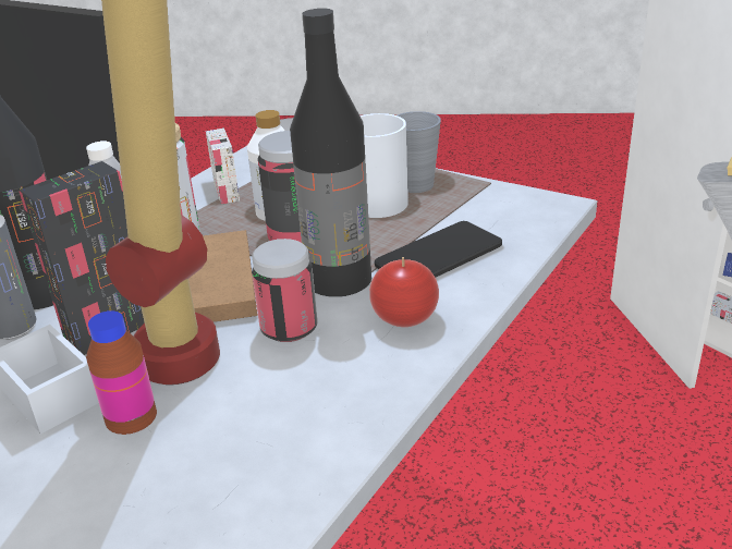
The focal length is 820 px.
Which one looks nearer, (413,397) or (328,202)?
(413,397)

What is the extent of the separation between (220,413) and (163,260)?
15.1cm

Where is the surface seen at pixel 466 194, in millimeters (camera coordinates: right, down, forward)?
(134, -107, 1101)

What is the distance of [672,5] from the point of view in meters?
1.829

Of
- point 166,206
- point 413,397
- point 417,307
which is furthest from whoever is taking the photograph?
point 417,307

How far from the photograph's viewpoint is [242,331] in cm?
86.2

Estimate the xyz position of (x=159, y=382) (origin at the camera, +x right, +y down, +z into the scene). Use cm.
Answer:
(-20.1, 10.6, 78.7)

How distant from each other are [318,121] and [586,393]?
55.79 inches

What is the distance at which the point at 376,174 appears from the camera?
3.364 feet

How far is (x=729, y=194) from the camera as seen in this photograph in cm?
46.1

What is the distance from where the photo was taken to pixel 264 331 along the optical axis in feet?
2.761

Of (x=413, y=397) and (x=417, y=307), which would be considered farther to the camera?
(x=417, y=307)

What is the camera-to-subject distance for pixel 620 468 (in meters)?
1.808

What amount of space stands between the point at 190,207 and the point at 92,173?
218 millimetres

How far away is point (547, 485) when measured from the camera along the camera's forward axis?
1776 millimetres

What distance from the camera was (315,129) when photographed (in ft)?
2.646

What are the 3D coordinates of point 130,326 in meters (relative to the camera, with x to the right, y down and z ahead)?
(-0.253, 0.056, 0.865)

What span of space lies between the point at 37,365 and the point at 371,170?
458 mm

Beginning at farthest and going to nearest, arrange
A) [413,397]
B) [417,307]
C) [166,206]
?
[417,307]
[413,397]
[166,206]

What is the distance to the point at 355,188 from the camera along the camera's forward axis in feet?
2.780

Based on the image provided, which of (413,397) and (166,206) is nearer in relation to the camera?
(166,206)

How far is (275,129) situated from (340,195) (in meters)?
0.220

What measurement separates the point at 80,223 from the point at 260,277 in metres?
0.183
